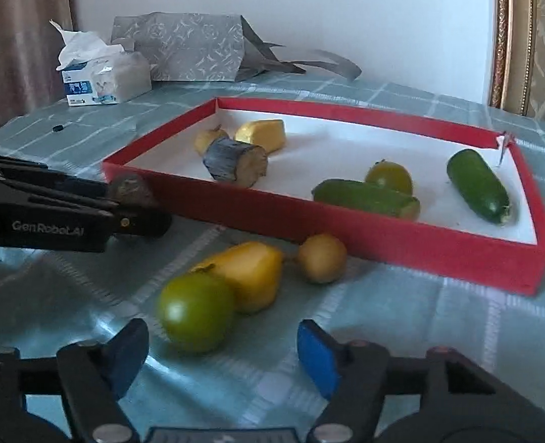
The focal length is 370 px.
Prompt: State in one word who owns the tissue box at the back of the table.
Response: Unknown

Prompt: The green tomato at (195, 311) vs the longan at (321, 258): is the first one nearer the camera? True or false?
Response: True

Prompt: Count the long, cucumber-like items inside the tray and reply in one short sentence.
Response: There are two long, cucumber-like items inside the tray.

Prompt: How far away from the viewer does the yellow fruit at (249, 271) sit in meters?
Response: I'd estimate 0.178m.

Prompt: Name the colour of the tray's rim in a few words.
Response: Dark red

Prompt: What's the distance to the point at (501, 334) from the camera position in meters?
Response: I'd estimate 0.166m.

